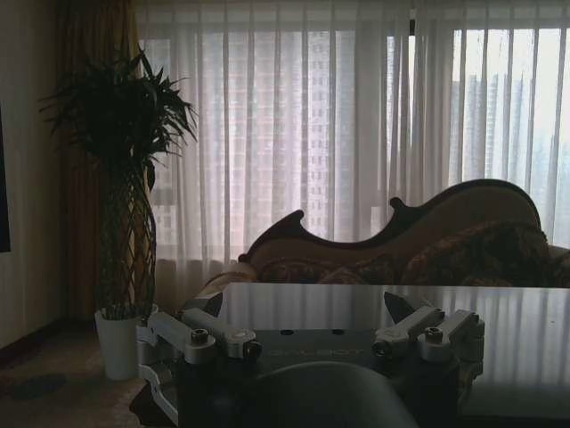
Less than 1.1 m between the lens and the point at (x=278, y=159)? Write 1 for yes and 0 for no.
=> 0
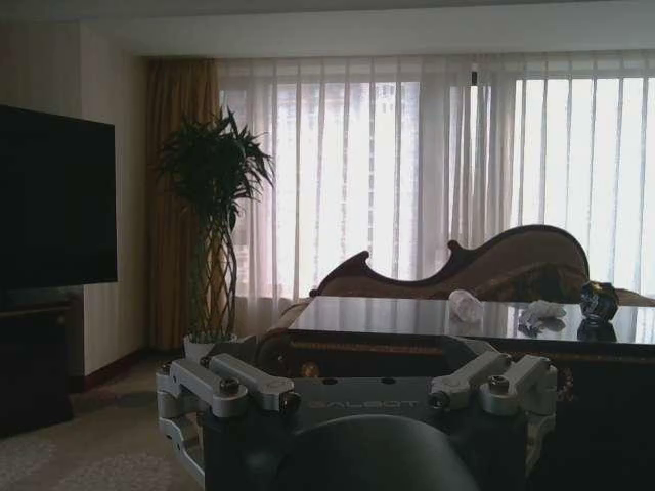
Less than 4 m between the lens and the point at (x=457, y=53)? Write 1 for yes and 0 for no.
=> 1
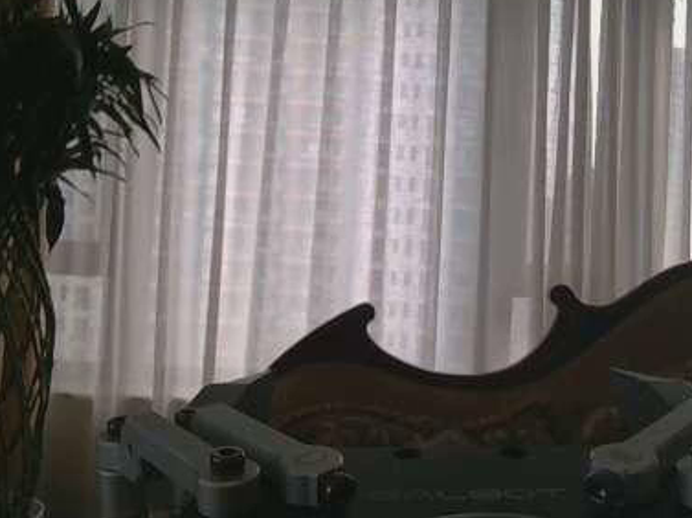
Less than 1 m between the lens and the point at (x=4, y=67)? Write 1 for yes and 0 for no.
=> 0
